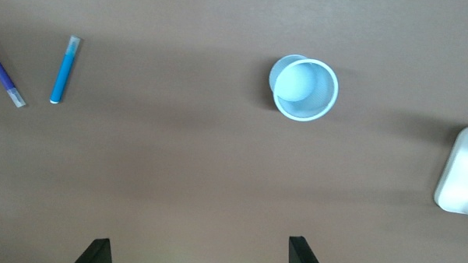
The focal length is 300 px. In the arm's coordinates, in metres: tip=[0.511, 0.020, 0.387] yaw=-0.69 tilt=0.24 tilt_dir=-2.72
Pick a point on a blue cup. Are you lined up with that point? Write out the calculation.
Blue cup: at (302, 82)
Going straight down, the gripper lands at: (235, 95)
Offset right in the image ≈ 0.113 m
Offset up in the image ≈ 0.023 m
Image right, in the arm's axes = (cos(yaw), sin(yaw)) = (cos(-0.69), sin(-0.69)) = (0.771, -0.637)
Image up, in the arm's axes = (-sin(yaw), cos(yaw)) = (0.637, 0.771)
Move = offset right · image right + offset up · image up = 0.113 · (0.771, -0.637) + 0.023 · (0.637, 0.771) = (0.102, -0.054) m
Target = tip + move = (0.511, 0.020) + (0.102, -0.054) = (0.613, -0.034) m
Distance to move = √(0.102² + (-0.054)²) = 0.115 m
Lined up (within 0.02 m)? 0.115 ≥ 0.02, so no
